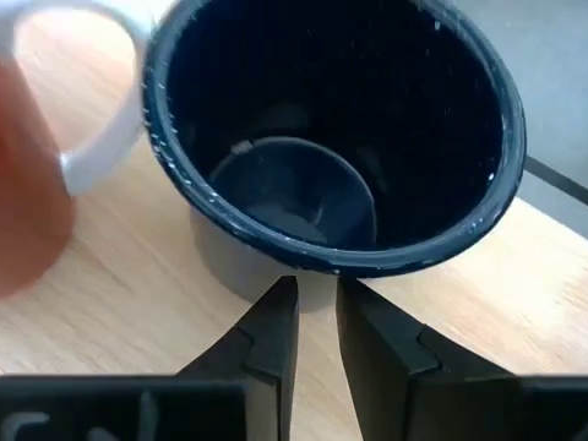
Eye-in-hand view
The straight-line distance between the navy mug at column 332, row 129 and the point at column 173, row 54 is 7.3 cm.
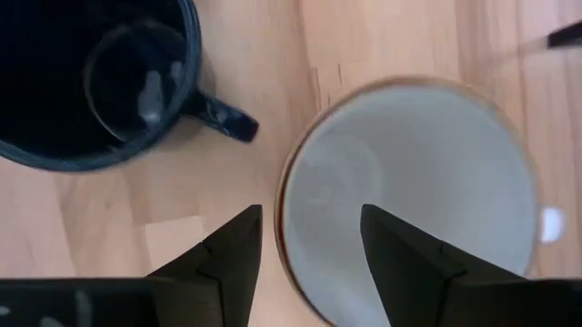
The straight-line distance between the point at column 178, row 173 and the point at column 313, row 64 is 12.1 cm.
